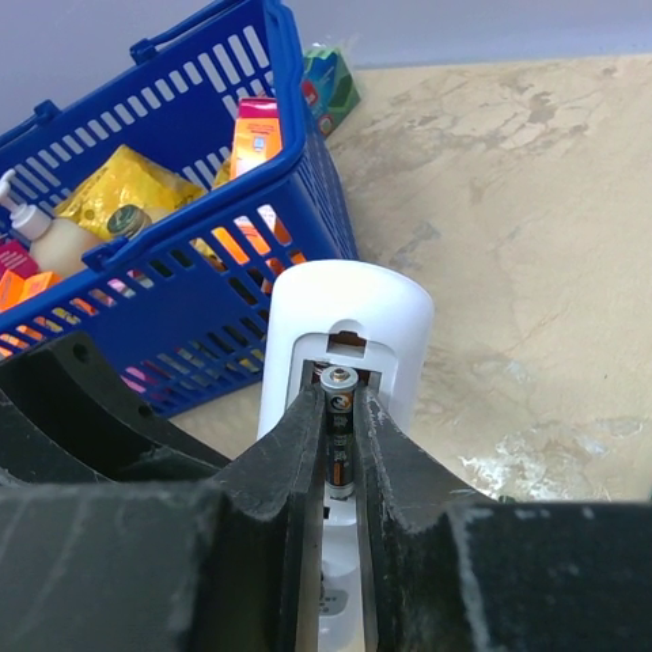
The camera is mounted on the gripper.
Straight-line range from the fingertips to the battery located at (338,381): 1 cm.
